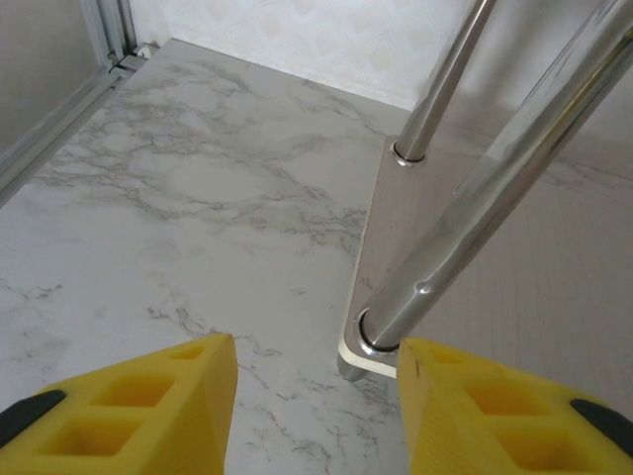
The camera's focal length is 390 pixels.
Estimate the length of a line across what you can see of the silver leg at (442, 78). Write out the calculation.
True size: about 1.8 cm
Endpoints: (431, 73), (455, 85)
Apparent size = sqrt((455 - 431)^2 + (85 - 73)^2) = 27 px
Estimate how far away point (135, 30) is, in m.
0.471
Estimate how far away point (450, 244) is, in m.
0.144
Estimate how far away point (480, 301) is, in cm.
24.8
